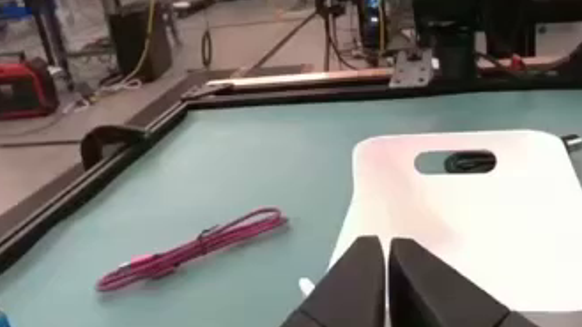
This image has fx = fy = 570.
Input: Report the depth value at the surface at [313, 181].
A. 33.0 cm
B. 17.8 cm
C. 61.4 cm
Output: C. 61.4 cm
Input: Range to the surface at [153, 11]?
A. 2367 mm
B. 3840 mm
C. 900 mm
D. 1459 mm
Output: B. 3840 mm
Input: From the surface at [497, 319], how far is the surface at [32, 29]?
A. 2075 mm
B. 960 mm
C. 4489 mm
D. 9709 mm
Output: C. 4489 mm
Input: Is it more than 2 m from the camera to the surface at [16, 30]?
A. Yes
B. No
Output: A. Yes
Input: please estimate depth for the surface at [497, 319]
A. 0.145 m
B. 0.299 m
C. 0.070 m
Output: C. 0.070 m
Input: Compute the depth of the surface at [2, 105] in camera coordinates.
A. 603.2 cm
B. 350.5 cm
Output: B. 350.5 cm
